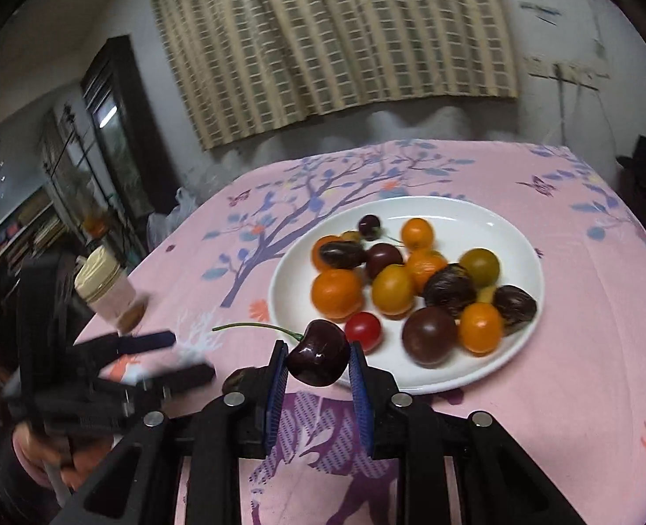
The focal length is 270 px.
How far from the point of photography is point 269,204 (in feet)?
1.645

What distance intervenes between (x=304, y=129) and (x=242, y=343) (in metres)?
1.044

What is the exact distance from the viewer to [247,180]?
2.235 feet

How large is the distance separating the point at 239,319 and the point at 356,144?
0.961 meters

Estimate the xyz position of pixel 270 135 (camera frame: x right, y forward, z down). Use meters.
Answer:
(-0.238, 1.129, -0.587)

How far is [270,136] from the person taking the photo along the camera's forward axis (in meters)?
1.135

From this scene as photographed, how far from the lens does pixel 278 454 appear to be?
0.154m

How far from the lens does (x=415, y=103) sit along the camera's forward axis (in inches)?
33.20

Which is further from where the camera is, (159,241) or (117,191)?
(117,191)

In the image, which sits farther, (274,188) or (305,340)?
(274,188)

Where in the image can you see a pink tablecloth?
(581, 355)

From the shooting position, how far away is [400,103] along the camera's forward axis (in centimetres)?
86.3

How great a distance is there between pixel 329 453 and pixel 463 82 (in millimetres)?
935

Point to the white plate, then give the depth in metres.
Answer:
(515, 245), 0.215 metres

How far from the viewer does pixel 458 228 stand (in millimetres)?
277

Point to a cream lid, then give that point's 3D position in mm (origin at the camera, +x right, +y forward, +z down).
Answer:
(98, 269), at (-313, 282, 3)

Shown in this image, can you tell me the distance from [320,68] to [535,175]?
2.455 ft

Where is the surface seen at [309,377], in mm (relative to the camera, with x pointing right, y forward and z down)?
(-6, 109, 49)

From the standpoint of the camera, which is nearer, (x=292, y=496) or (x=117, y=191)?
(x=292, y=496)

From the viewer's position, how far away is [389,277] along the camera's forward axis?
209mm

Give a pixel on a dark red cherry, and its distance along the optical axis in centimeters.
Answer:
(319, 353), 10.9 centimeters
